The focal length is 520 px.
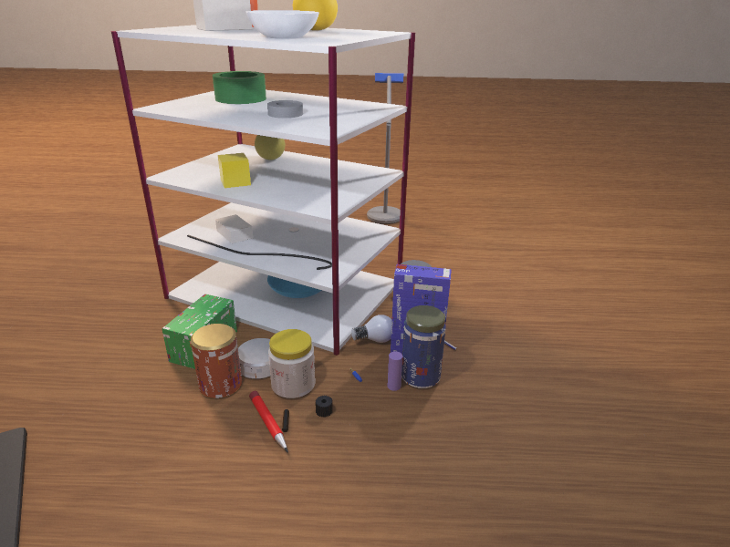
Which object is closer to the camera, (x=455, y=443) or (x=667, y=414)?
(x=455, y=443)

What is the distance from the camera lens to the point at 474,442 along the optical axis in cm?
82.2

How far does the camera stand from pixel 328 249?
108.6cm

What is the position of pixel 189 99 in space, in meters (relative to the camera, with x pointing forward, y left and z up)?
(1.075, 0.360, 0.357)

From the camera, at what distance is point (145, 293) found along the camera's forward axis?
119.9 cm

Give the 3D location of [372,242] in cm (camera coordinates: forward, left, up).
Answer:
(112.0, -1.7, 6.7)

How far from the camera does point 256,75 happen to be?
108.3cm

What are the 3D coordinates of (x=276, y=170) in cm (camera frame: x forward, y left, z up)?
(110.5, 18.6, 21.7)

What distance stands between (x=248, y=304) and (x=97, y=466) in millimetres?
453

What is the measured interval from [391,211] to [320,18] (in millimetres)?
724

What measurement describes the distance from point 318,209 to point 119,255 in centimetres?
70.9

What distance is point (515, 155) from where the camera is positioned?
2.221 meters

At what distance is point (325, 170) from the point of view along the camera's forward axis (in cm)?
111.0

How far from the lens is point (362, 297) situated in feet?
3.864

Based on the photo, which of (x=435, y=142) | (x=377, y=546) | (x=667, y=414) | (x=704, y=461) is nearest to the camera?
(x=377, y=546)

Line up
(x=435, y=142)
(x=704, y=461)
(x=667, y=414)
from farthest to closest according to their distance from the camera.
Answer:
(x=435, y=142), (x=667, y=414), (x=704, y=461)

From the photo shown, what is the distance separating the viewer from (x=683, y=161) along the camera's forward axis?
2176 mm

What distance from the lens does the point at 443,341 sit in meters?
0.893

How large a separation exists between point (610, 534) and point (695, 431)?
0.282 meters

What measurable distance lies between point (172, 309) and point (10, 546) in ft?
1.830

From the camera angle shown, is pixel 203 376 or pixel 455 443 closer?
pixel 455 443

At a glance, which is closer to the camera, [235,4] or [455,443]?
[455,443]

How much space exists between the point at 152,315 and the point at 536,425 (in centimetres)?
79.4
